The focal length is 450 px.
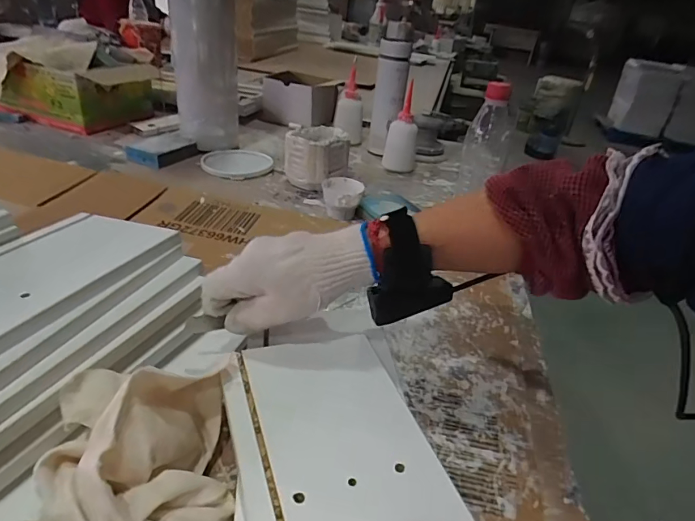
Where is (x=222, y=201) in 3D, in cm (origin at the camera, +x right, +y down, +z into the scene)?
(-17.9, -8.5, 65.3)

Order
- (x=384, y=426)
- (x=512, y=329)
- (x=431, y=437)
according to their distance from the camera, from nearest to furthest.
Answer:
(x=384, y=426)
(x=431, y=437)
(x=512, y=329)

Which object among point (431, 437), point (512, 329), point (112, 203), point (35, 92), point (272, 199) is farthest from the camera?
point (35, 92)

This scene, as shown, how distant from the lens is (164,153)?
761 mm

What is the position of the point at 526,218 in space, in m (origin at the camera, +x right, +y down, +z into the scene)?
(0.129, -0.030, 0.314)

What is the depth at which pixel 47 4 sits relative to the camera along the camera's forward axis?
4.170 ft

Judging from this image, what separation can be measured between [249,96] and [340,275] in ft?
3.376

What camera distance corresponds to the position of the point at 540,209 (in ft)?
1.010

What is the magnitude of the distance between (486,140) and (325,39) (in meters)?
2.210

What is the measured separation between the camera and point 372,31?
104.64 inches

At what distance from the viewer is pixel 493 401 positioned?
1.287 ft

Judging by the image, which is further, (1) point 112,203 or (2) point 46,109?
(2) point 46,109

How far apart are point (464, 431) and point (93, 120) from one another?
2.818 ft

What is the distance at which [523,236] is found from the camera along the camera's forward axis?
12.44 inches

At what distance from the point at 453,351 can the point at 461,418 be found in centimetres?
8.1

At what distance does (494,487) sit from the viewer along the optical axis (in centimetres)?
32.3

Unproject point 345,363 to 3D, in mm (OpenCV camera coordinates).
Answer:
(-1, 80, 349)

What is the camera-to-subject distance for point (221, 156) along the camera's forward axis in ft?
2.691

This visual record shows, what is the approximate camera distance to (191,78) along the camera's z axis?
802 mm

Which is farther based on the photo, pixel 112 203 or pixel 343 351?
pixel 112 203

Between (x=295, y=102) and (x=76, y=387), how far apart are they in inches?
33.72

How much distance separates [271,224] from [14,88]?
0.605 metres

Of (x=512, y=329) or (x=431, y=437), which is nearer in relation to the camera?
(x=431, y=437)
